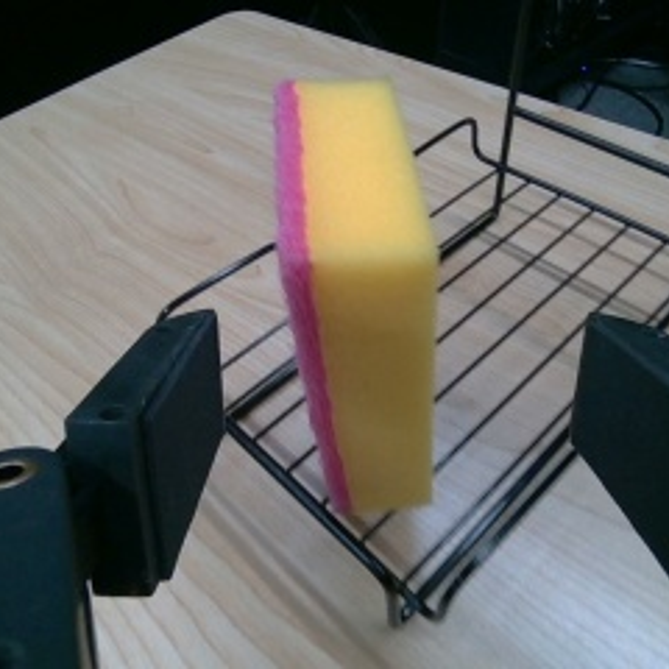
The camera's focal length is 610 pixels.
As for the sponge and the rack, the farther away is the rack.
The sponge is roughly 0.028 meters across.
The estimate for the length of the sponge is 0.120 meters.
